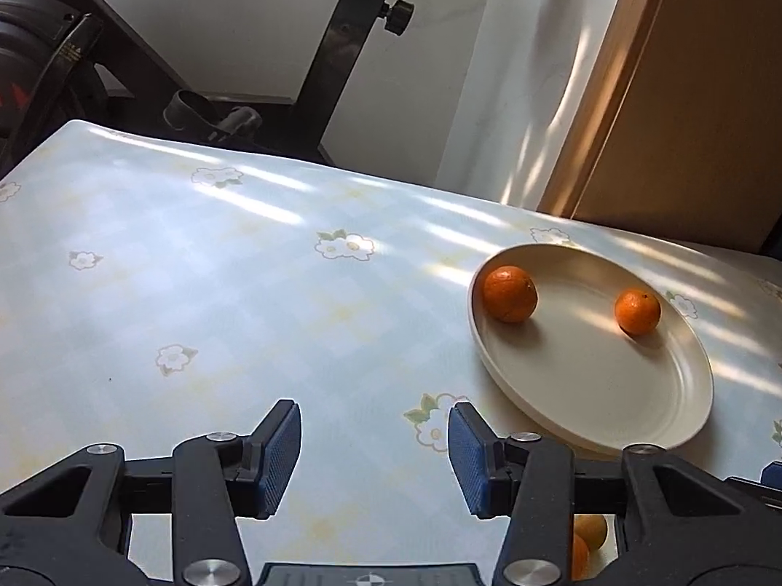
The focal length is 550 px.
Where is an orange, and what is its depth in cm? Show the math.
Location: (509, 289)
Edges: (509, 266), (509, 322)
Size in the image = 322 - 266 = 56 px
Real size: about 3.9 cm
Depth = focal length * real size / size in the image = 550 * 3.9 / 56 = 38.3 cm
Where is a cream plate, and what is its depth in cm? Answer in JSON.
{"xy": [606, 391], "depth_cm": 34.7}
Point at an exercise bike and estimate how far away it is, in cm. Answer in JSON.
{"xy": [3, 76], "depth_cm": 70.7}
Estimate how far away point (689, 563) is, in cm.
5.6
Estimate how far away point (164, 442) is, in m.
0.263
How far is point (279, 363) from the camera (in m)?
0.320
